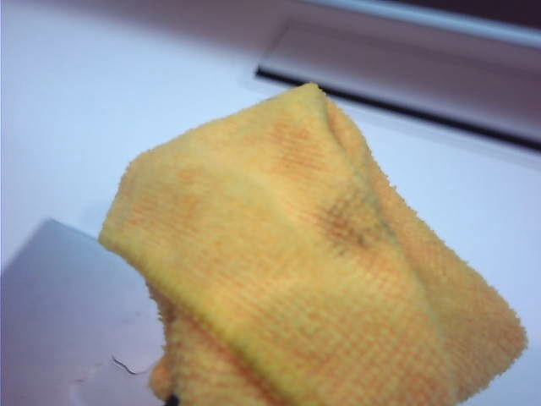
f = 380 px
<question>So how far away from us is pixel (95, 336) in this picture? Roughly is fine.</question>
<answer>Roughly 27 cm.</answer>
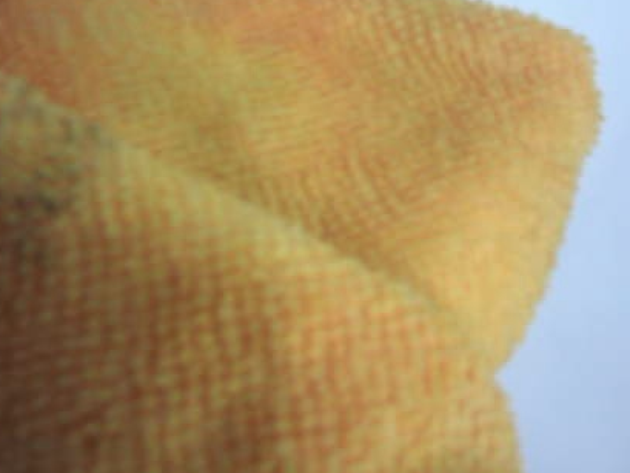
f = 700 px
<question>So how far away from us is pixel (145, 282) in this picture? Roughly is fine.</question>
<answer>Roughly 7 cm.</answer>
